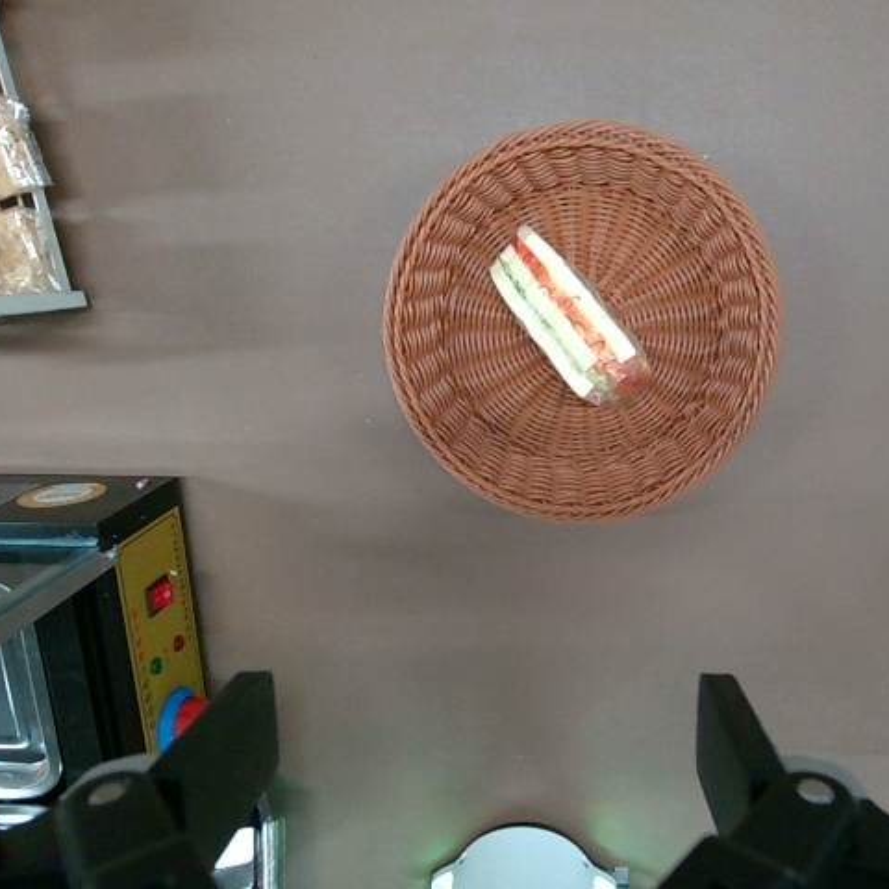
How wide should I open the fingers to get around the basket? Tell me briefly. About 28.9 cm across.
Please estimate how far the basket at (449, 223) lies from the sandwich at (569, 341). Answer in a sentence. I get 13.7 cm.
